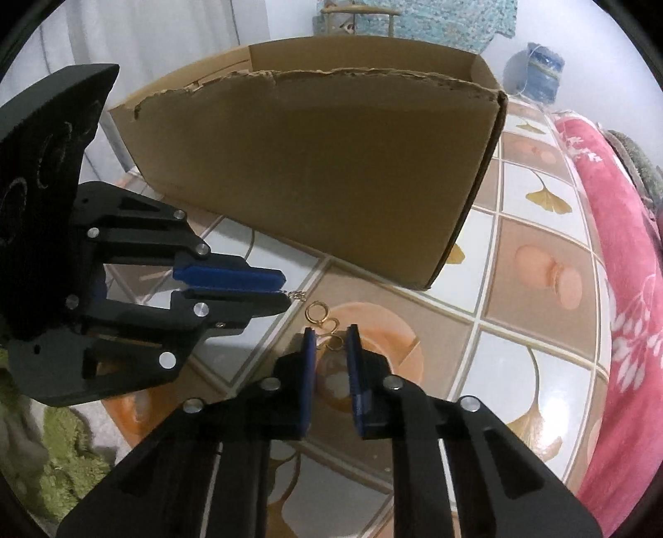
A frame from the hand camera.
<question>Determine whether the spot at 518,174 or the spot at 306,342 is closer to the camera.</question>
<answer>spot at 306,342</answer>
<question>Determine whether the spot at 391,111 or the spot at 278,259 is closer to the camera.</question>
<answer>spot at 391,111</answer>
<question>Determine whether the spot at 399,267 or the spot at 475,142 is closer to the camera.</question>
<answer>spot at 475,142</answer>
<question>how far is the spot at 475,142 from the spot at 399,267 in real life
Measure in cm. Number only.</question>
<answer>8.1</answer>
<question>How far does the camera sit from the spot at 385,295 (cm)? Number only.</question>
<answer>14.1</answer>
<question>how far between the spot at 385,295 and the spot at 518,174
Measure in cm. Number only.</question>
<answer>19.6</answer>
